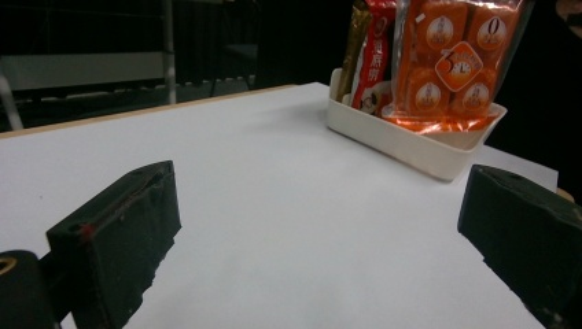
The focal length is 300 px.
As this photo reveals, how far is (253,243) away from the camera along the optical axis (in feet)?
0.829

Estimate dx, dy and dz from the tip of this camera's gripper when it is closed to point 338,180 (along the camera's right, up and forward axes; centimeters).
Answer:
(4.7, -1.1, 24.8)

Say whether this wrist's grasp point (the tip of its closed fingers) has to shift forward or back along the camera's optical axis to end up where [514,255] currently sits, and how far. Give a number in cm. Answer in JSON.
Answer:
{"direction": "back", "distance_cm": 4.4}

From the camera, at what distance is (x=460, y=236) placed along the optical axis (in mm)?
306

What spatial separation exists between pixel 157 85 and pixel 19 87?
92.1 cm

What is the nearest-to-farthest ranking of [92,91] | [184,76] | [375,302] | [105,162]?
1. [375,302]
2. [105,162]
3. [92,91]
4. [184,76]

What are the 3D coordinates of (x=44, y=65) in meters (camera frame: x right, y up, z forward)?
(-1.120, 0.456, 1.343)

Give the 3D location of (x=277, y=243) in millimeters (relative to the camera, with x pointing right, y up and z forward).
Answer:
(-11, -67, 257)

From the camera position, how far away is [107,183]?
288mm

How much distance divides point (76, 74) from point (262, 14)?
0.964 meters

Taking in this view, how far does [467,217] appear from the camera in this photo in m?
0.084

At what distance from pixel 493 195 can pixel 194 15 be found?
2431 mm

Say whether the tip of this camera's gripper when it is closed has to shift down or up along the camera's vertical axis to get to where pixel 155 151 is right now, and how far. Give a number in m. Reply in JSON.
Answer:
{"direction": "up", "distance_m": 0.024}

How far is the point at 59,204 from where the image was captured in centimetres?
25.3

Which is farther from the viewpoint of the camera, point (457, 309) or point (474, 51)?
point (474, 51)

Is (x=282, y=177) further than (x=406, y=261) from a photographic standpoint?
Yes

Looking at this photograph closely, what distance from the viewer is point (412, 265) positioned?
260mm

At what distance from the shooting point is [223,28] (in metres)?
2.332

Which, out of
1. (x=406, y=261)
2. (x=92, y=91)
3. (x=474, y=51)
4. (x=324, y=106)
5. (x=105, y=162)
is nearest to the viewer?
(x=406, y=261)

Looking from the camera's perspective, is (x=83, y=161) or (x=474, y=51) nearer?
(x=83, y=161)

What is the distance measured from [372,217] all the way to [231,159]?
0.177 metres

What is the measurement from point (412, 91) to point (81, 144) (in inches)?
16.14

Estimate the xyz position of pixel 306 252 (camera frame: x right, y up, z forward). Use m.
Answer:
(0.013, -0.074, 0.253)

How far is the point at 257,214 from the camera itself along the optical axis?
28.4 cm

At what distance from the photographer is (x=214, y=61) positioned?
2419 mm

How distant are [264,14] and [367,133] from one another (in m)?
1.259

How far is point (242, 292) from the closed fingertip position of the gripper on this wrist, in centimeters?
13.5
